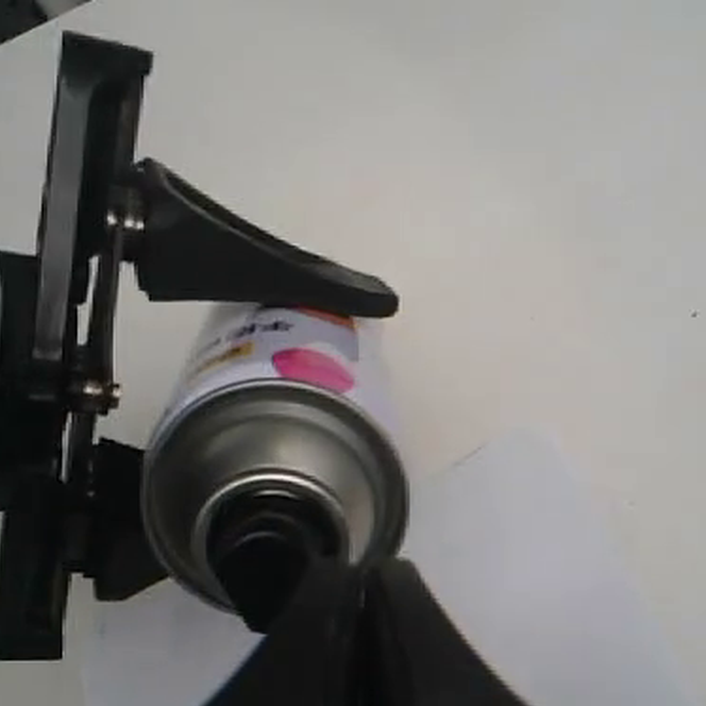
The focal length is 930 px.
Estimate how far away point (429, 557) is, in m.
0.376
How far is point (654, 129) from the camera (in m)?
0.474
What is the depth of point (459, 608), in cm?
35.8
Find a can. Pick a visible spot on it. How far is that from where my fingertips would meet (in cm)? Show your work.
Where the fingertips would meet: at (360, 676), depth ~ 12.0 cm
Can: at (270, 461), depth ~ 18.7 cm
Forward = object depth - fingertip depth = 18.7 - 12.0 = 6.7 cm
Right of the fingertips ~ -1.7 cm
Down from the fingertips ~ -2.4 cm
Distance = sqrt(forward**2 + right**2 + down**2) = sqrt(6.7**2 + (-1.7)**2 + (-2.4)**2) = 7.3 cm
